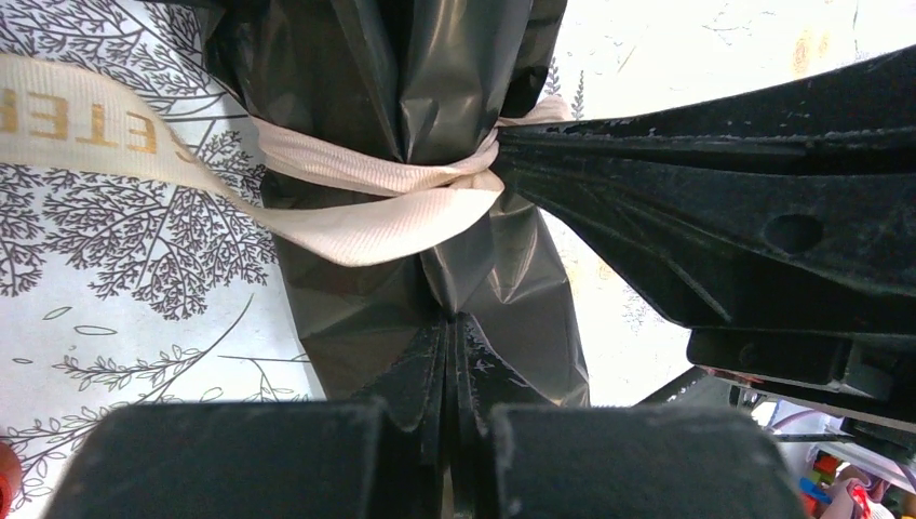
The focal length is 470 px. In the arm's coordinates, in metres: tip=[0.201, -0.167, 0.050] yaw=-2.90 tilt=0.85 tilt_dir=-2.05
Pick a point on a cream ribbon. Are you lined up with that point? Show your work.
Cream ribbon: pixel (78, 123)
Going straight down, the gripper lands at: (390, 289)
Gap right in the picture ~ -0.086 m
Gap up in the picture ~ 0.060 m
Picture right, in the arm's axes = (cos(yaw), sin(yaw)) = (cos(-2.90), sin(-2.90)) = (-0.971, -0.239)
Picture up, in the arm's axes = (-sin(yaw), cos(yaw)) = (0.239, -0.971)
Move = gap right * picture right + gap up * picture up = -0.086 * (-0.971, -0.239) + 0.060 * (0.239, -0.971) = (0.098, -0.038) m
Goal = tip + move = (0.201, -0.167) + (0.098, -0.038) = (0.299, -0.205) m
Distance to move = sqrt(0.098**2 + (-0.038)**2) = 0.105 m
Lined up (within 0.02 m)? 0.105 >= 0.02, so no
